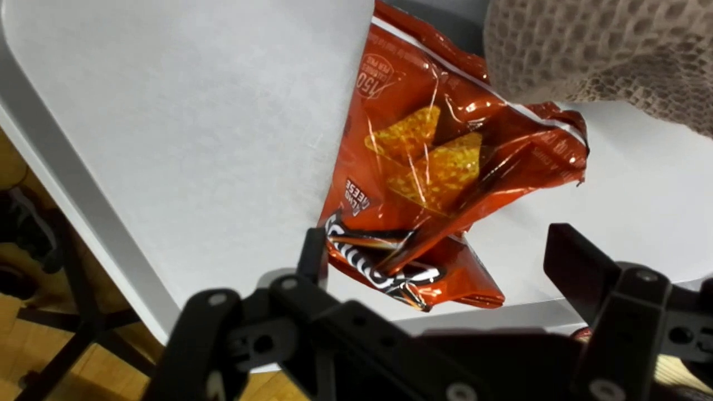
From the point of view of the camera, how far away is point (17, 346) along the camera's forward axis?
1.515 m

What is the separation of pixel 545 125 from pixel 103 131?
239 mm

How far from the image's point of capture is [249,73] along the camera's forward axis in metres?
0.214

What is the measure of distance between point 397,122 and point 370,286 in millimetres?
86

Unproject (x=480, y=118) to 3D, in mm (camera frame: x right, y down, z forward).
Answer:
(51, -32, 172)

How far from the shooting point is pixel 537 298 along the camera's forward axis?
0.267 m

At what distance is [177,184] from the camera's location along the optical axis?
253 mm

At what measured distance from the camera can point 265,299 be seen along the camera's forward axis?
113mm

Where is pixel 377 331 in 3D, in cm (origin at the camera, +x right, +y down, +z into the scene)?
(0.4, 2.9, 8.7)

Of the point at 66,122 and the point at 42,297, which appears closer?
the point at 66,122

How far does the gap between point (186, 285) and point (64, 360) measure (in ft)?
3.980

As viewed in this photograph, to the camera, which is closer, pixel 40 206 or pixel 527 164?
pixel 527 164

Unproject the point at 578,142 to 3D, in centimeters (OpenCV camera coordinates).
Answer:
(8.7, -2.1, 16.2)

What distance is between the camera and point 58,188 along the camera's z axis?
9.71 inches

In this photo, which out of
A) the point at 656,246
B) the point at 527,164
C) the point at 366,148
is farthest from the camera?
the point at 656,246

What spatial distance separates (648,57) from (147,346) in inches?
67.28

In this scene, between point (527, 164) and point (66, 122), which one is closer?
point (527, 164)

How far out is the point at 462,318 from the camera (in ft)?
0.915

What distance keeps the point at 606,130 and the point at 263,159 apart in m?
0.186

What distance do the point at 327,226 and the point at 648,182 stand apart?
17.5cm

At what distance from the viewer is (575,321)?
0.845 feet

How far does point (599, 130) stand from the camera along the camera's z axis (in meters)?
0.209

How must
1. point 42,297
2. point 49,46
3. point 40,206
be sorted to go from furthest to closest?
point 42,297
point 40,206
point 49,46
